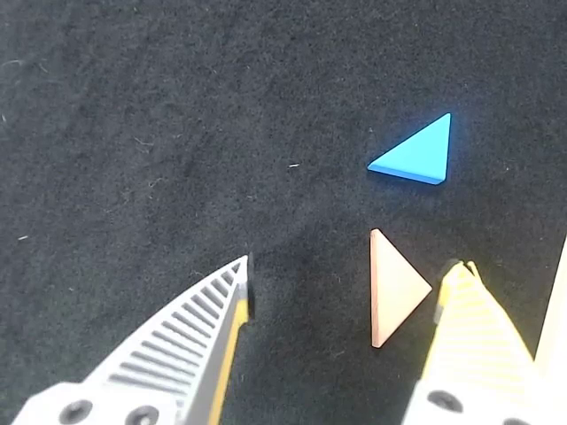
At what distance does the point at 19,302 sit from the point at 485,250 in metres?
0.196

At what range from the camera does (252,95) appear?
7.22 inches

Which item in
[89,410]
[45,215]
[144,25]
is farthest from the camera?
[144,25]

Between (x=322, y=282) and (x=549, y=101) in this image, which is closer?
(x=322, y=282)

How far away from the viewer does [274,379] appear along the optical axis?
16.1 centimetres

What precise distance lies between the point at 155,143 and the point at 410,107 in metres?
0.119

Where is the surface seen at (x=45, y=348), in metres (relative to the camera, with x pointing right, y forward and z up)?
(-0.086, 0.153, -0.053)

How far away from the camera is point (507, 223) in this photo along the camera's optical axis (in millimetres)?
187

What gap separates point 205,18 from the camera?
0.188 m

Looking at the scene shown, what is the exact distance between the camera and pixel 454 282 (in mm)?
123

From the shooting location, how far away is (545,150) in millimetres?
197

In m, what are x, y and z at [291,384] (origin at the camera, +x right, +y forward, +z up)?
(0.007, 0.162, -0.071)

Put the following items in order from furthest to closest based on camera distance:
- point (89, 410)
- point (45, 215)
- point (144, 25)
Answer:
point (144, 25) > point (45, 215) > point (89, 410)

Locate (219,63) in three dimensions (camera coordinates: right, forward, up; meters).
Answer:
(-0.025, 0.184, 0.066)

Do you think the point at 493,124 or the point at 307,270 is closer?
the point at 307,270

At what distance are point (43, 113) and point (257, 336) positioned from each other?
5.05 inches

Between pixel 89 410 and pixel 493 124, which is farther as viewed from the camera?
pixel 493 124

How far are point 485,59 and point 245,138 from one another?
0.128 metres

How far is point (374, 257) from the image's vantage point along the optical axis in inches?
6.78

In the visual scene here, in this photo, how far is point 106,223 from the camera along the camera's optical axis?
16.4 centimetres

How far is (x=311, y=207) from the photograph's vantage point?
17.6 centimetres

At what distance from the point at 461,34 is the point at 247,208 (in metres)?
0.141

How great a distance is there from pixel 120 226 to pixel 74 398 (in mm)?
97
